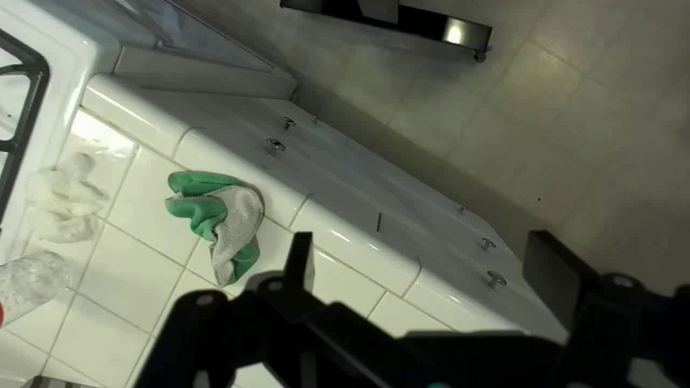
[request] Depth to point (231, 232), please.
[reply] 16.8 in
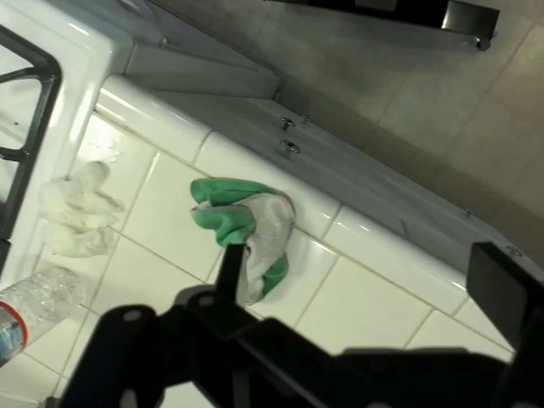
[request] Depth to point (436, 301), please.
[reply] 16.4 in
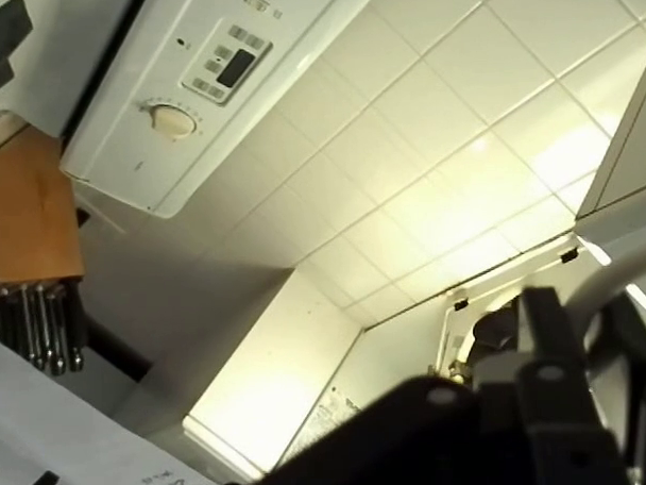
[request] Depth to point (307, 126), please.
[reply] 40.0 in
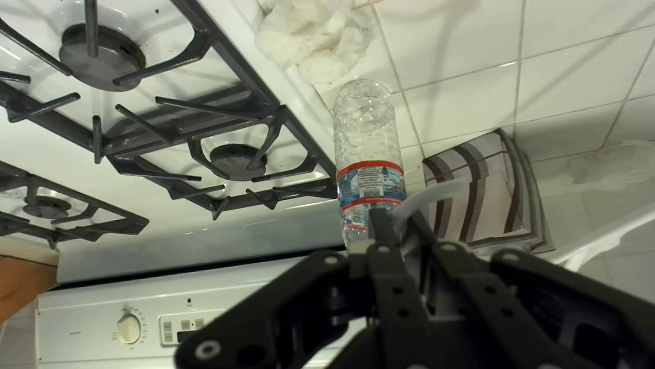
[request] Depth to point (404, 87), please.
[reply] 15.2 in
